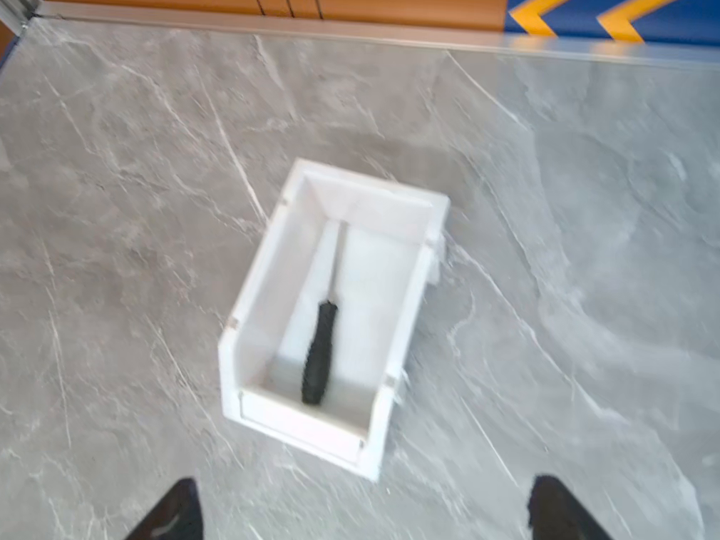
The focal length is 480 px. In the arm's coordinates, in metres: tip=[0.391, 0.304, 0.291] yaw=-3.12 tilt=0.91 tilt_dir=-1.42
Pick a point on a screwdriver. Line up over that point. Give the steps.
Screwdriver: at (319, 354)
Going straight down, the gripper lands at: (429, 472)
Error right in the image ≈ -0.078 m
Error up in the image ≈ 0.079 m
Image right, in the arm's axes = (cos(yaw), sin(yaw)) = (cos(-3.12), sin(-3.12)) = (-1.000, -0.022)
Image up, in the arm's axes = (-sin(yaw), cos(yaw)) = (0.022, -1.000)
Move = error right · image right + error up · image up = -0.078 · (-1.000, -0.022) + 0.079 · (0.022, -1.000) = (0.080, -0.077) m
New position = tip + move = (0.391, 0.304) + (0.080, -0.077) = (0.471, 0.227) m
Length of the move = √(0.080² + (-0.077)²) = 0.111 m
Lined up to begin with (within 0.02 m)? 0.111 ≥ 0.02, so no
